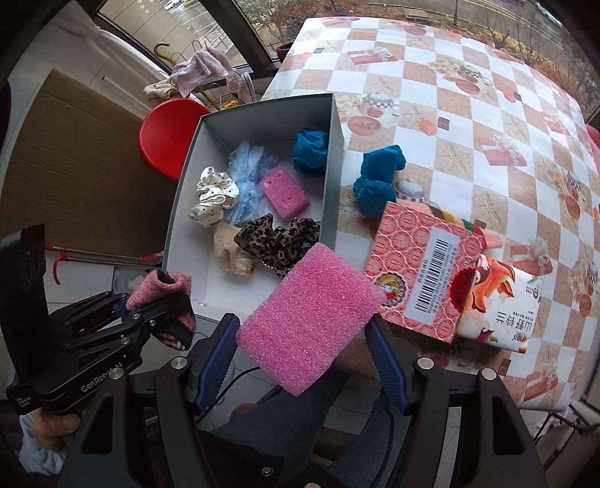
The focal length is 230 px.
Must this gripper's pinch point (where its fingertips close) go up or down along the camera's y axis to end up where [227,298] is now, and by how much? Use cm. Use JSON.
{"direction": "down", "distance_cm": 2.8}

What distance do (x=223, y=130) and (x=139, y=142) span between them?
466mm

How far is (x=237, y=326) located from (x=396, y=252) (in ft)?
0.35

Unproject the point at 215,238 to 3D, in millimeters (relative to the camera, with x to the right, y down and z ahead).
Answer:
(-119, -25, 300)

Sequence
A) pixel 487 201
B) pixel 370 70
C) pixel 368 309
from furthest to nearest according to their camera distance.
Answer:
1. pixel 370 70
2. pixel 487 201
3. pixel 368 309

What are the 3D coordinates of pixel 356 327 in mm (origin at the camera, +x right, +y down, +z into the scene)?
(25, 33, 103)

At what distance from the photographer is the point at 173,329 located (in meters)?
0.16

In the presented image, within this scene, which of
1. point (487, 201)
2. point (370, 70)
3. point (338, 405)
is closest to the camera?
point (487, 201)

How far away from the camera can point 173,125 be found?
0.62m

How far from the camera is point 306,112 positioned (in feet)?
0.88

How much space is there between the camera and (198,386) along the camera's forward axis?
6.6cm

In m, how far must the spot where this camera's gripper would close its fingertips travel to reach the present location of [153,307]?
0.11

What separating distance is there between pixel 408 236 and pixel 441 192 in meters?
0.19

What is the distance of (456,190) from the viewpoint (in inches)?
10.33

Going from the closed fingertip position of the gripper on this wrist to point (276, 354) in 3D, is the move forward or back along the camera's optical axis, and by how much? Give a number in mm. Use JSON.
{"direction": "back", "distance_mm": 25}

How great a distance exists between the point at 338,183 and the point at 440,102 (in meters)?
0.25

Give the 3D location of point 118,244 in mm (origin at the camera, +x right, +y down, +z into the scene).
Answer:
(-761, -50, 734)

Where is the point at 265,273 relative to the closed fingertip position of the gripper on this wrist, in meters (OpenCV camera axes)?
(-0.053, -0.012, 0.195)

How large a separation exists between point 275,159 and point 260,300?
0.703 ft

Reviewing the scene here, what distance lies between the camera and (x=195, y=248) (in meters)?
0.32

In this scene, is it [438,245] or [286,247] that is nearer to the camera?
[438,245]

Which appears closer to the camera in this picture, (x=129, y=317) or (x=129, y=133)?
(x=129, y=317)

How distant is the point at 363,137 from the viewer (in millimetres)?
310

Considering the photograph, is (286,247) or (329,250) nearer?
(329,250)

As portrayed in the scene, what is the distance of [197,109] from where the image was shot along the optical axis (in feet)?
2.13

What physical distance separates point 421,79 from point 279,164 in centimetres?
31.5

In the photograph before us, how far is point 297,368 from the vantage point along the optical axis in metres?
0.10
